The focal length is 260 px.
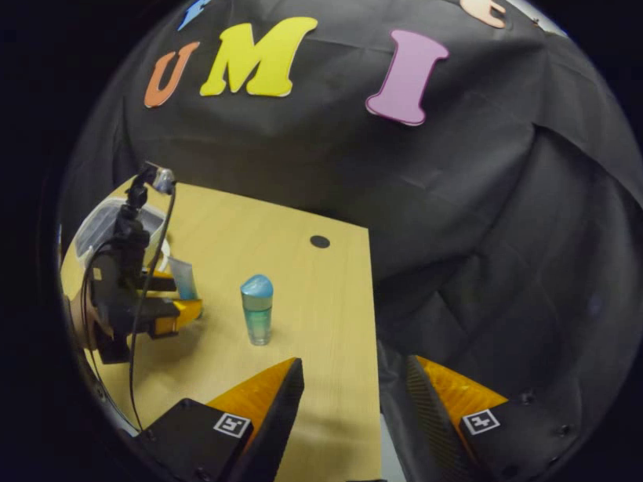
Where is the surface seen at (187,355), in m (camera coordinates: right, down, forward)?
(-0.221, 0.194, 0.332)

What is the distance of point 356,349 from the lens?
42.1cm

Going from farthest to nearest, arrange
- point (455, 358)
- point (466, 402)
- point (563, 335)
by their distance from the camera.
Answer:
point (455, 358) > point (563, 335) > point (466, 402)

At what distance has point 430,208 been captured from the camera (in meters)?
0.733

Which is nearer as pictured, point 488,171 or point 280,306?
point 280,306

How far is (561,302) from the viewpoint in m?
0.420

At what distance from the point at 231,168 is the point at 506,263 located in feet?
2.957

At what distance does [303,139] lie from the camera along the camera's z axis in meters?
0.673

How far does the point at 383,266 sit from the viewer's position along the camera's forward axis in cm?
88.6

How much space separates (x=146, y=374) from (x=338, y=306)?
39.6cm

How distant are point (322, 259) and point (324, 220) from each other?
0.206 metres

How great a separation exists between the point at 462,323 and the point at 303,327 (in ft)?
1.997

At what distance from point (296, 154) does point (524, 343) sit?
88.9 cm

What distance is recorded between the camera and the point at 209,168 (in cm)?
76.6

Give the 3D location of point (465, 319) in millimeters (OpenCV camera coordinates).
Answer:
(483, 289, 734)

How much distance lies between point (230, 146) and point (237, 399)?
788 millimetres

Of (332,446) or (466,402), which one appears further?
(332,446)

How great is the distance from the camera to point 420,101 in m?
0.557

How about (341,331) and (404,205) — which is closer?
(341,331)

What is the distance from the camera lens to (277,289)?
50.9 centimetres

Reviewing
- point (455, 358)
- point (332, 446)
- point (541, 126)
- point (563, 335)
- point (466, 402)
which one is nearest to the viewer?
point (466, 402)

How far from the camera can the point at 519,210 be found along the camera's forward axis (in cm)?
59.6

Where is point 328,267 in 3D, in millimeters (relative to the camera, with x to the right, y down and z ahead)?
(16, 69, 600)
